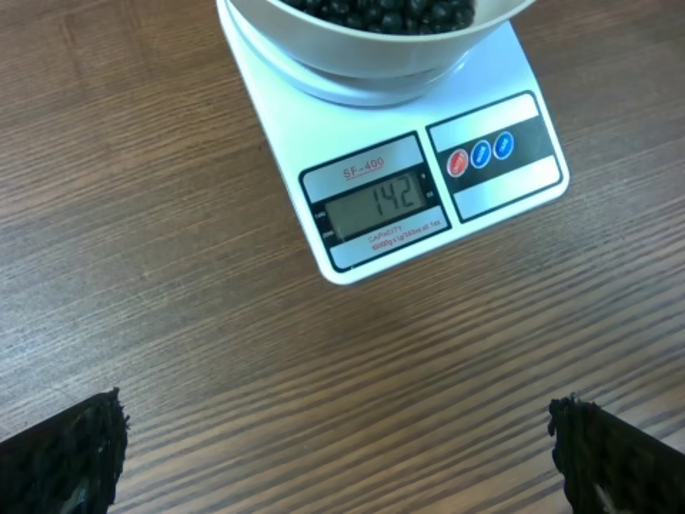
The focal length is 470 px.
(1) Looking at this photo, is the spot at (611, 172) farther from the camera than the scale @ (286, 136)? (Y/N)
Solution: Y
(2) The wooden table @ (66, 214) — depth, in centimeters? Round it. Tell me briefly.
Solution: The range from the camera to the wooden table @ (66, 214) is 24 cm.
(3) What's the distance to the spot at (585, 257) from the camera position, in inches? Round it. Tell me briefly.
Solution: From where the picture was taken, the spot at (585, 257) is about 11 in away.
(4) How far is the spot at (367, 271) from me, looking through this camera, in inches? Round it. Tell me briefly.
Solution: From the viewpoint of this photo, the spot at (367, 271) is 9 in away.
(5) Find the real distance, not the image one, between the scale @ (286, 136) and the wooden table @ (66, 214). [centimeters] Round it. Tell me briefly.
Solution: Going straight from the scale @ (286, 136) to the wooden table @ (66, 214) covers 12 cm.
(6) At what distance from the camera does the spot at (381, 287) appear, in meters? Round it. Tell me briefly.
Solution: The distance between the lens and the spot at (381, 287) is 0.25 m.
